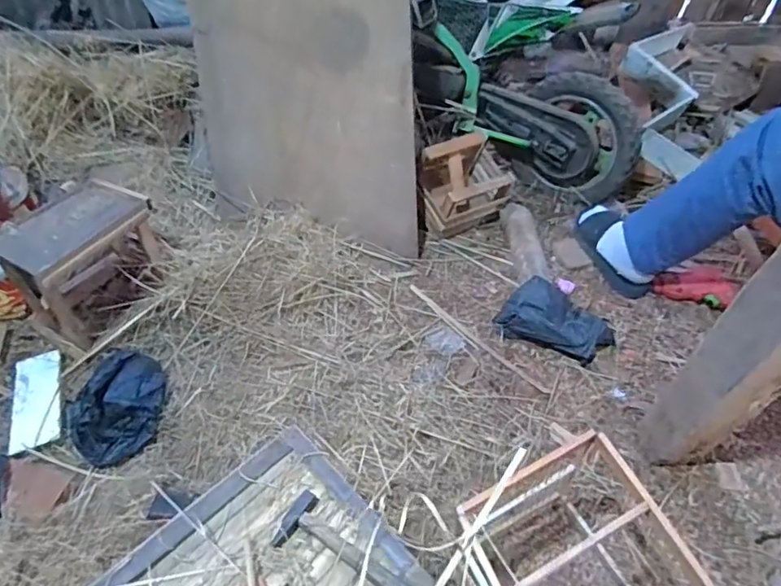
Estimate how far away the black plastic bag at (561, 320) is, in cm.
122.4
